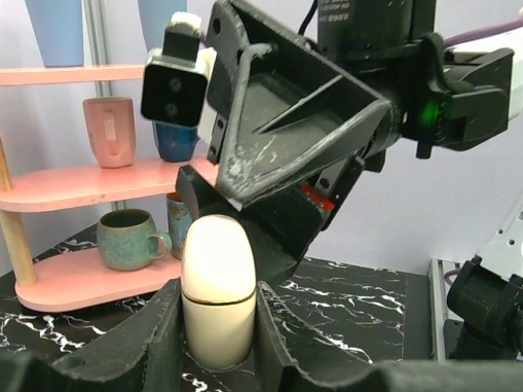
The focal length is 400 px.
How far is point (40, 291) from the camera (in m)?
0.647
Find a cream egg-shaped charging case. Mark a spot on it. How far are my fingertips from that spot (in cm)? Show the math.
Where the fingertips would meet: pixel (217, 292), depth ~ 14.9 cm
Cream egg-shaped charging case: pixel (217, 256), depth ~ 11.4 cm
Ahead = object depth - fingertip depth = 11.4 - 14.9 = -3.5 cm
Right of the fingertips ~ 0.0 cm
Down from the fingertips ~ -1.5 cm
Total distance = sqrt(ahead**2 + right**2 + down**2) = sqrt((-3.5)**2 + 0.0**2 + (-1.5)**2) = 3.8 cm
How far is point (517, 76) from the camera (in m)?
0.280
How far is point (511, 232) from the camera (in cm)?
42.4
